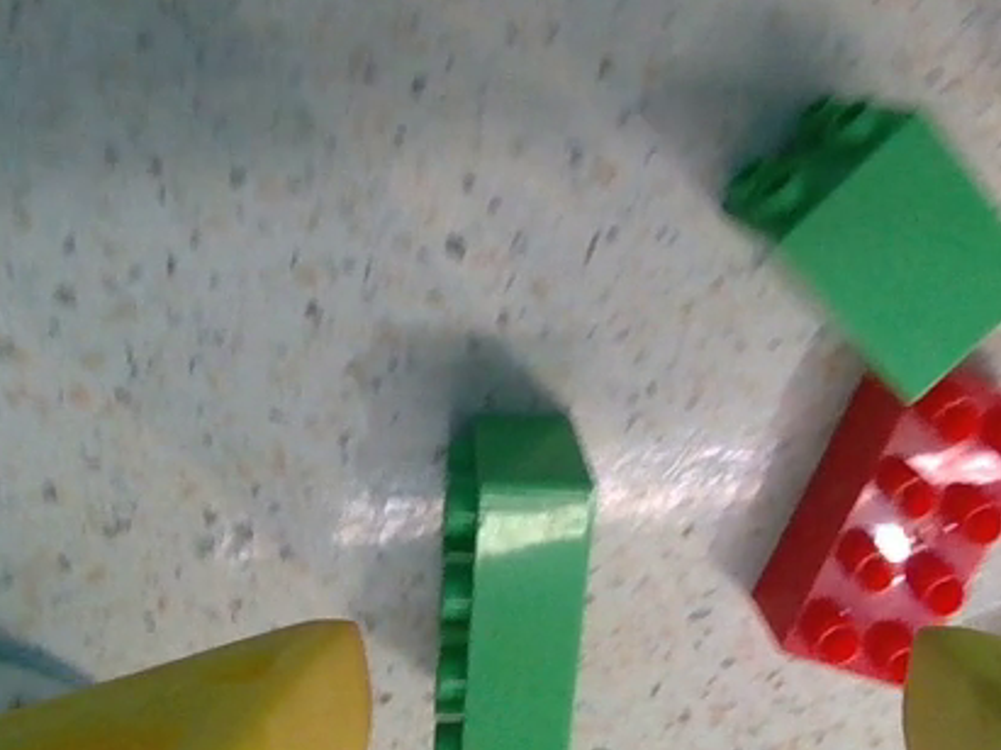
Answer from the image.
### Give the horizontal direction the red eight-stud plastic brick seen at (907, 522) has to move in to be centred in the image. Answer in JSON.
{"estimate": "left"}

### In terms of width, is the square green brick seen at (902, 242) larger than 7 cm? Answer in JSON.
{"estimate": false}

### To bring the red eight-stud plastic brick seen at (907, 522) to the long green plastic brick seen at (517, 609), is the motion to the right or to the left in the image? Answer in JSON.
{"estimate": "left"}

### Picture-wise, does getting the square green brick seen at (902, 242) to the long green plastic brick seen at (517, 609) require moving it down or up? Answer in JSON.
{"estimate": "down"}

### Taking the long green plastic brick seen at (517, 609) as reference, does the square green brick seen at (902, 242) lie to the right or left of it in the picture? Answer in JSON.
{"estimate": "right"}

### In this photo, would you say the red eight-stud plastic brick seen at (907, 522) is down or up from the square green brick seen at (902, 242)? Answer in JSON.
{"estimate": "down"}

